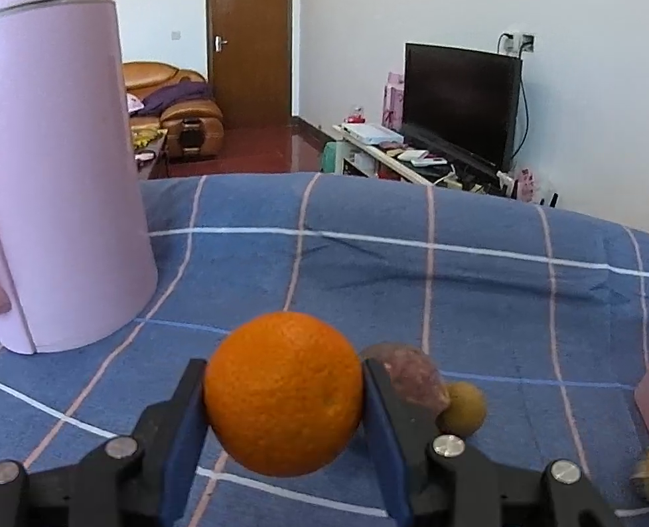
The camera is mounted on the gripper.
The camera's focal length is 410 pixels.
> Quick one: depth of the spot at pixel (340, 131)? Give it in feet. Just the number.
7.3
> Quick one: depth of the spot at pixel (266, 123)? Give it in feet. Just the number.
13.7
> Quick one: depth of the spot at pixel (440, 146)? Give it in feet. Just the number.
5.7
> Quick one: depth of the spot at pixel (206, 9)? Give it in feet. Just the number.
11.0
> Quick one: depth of the spot at pixel (178, 165)? Give it in feet. Just the number.
9.7
